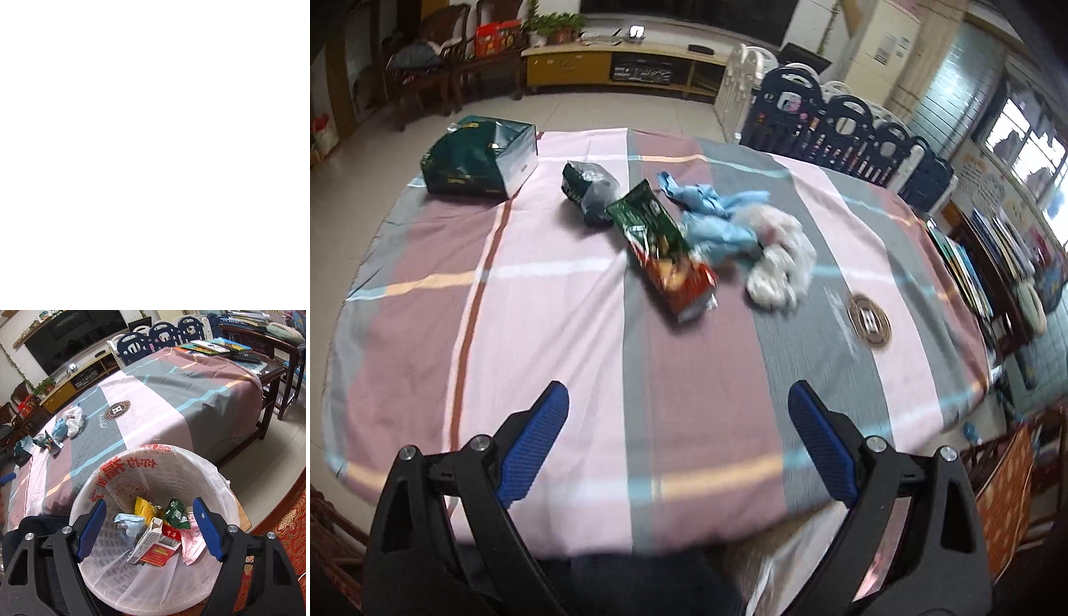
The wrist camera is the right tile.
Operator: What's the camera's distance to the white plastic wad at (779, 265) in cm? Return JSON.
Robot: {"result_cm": 26.8}
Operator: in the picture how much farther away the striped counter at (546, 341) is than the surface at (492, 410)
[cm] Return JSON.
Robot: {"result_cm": 4.0}
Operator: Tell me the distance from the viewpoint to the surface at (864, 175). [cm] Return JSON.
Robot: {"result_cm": 144.6}
